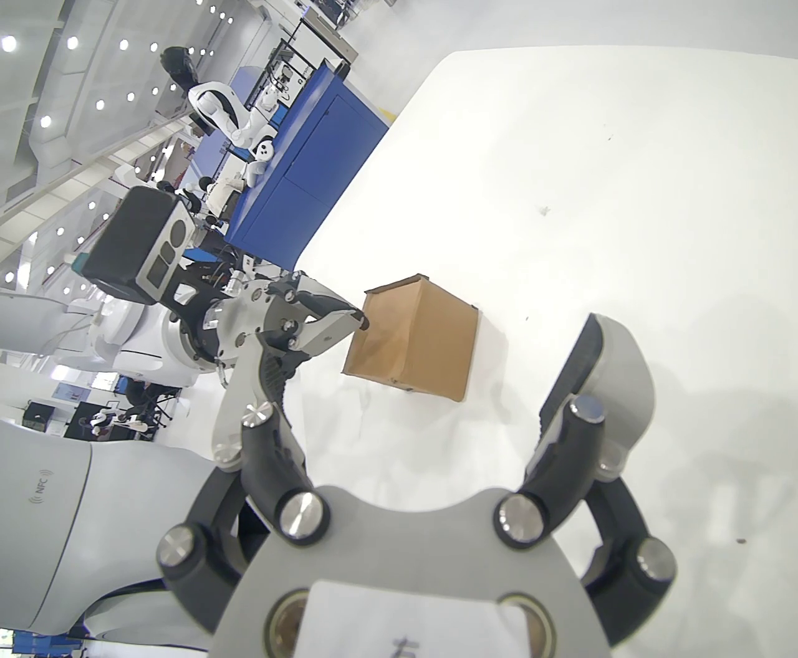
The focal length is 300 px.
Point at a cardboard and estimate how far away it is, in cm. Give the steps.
Location: (416, 343)
Opposite edges: (402, 388), (430, 281)
Apparent size = sqrt((430 - 402)^2 + (388 - 281)^2) = 111 px
Actual size ≈ 8.5 cm
Distance = focal length * actual size / apparent size = 300 * 8.5 / 111 = 23.0 cm
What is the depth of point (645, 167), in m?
0.221
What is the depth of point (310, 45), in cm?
387.0
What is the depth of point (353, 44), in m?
4.371
